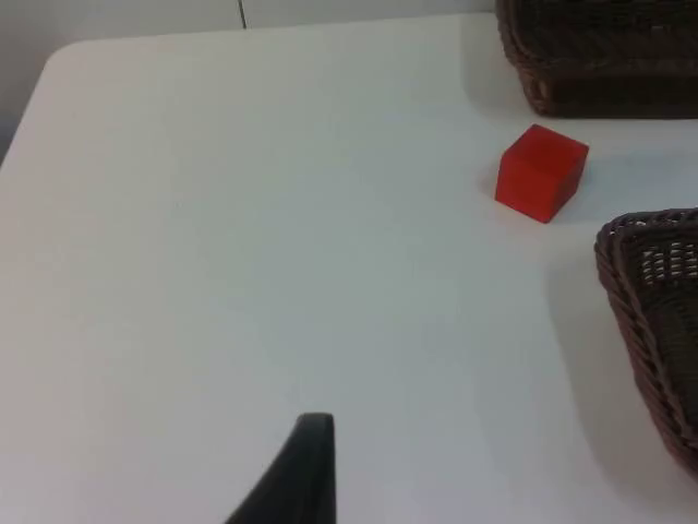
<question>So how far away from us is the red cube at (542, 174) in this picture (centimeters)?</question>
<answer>about 50.5 cm</answer>
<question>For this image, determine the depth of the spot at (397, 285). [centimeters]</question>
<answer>about 50.5 cm</answer>
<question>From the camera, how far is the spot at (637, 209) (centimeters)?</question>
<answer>about 54.4 cm</answer>
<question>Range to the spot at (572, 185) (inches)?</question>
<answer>about 21.1 in</answer>
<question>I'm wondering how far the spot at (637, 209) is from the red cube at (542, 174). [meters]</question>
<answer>about 0.097 m</answer>
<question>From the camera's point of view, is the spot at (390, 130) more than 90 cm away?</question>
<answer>no</answer>
